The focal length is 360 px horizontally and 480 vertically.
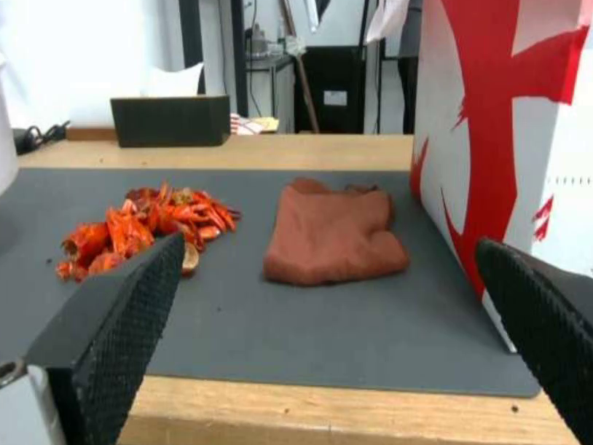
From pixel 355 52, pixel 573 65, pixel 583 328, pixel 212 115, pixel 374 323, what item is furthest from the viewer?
pixel 355 52

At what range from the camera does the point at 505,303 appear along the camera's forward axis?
109mm

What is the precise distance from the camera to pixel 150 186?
1.831 ft

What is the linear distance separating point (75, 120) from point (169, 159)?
372mm

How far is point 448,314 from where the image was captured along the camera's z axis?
0.285 m

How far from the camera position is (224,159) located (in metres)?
0.685

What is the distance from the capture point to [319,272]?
0.316 m

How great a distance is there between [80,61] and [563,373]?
1.001 metres

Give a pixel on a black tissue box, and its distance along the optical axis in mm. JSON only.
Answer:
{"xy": [170, 120], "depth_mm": 756}

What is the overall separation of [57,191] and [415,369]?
0.560 metres

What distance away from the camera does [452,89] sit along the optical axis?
1.047 feet

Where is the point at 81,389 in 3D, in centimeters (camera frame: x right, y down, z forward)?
(-4.2, 2.5, 6.9)

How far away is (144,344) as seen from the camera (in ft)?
0.309

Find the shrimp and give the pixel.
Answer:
[144, 229]

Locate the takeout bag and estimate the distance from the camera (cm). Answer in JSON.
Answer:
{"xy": [530, 112], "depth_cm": 22.5}

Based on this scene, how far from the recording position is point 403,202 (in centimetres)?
47.6

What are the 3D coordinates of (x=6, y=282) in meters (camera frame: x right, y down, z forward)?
(-0.277, 0.043, 0.338)

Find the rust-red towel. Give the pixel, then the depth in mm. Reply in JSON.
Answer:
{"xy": [334, 231], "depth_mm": 352}

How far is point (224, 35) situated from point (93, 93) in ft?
1.582

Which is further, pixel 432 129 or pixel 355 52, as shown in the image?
pixel 355 52

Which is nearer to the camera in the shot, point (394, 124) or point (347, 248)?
point (347, 248)
